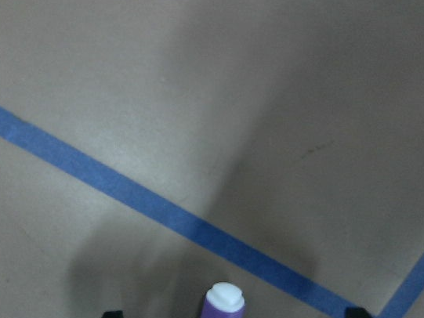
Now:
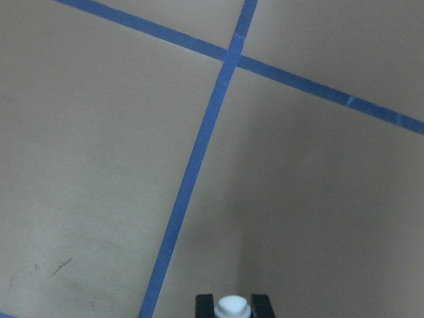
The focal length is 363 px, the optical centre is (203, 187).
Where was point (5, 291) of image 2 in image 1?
[200, 175]
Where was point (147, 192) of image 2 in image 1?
out of view
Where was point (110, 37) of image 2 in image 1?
out of view
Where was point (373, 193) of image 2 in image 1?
out of view
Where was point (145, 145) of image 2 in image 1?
out of view
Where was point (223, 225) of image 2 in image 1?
out of view
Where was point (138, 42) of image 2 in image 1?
out of view
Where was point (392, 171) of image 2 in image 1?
out of view
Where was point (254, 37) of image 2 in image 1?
out of view
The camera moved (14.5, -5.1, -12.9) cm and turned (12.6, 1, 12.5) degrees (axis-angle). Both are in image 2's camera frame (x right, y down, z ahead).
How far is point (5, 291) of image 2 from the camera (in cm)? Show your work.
Same point in image 1: (200, 175)
Lens distortion: small
Without the rotation = (200, 175) rotated by (-12.6, -1, -12.5) degrees = (200, 257)
Disparity in x = 200 - 5 = 195 px
Pixels from centre = 200 - 203 = -3 px
Depth = (focal length * move right - pixels from centre * move ahead) / disparity = (363 * 14.5 - (-3) * (-12.9)) / 195 = (5263.5 - 38.7) / 195 = 5224.8 / 195 = 26.8 cm
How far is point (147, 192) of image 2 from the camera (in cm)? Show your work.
Same point in image 1: out of view, so can't triangulate
Depth ~ 27.7 cm
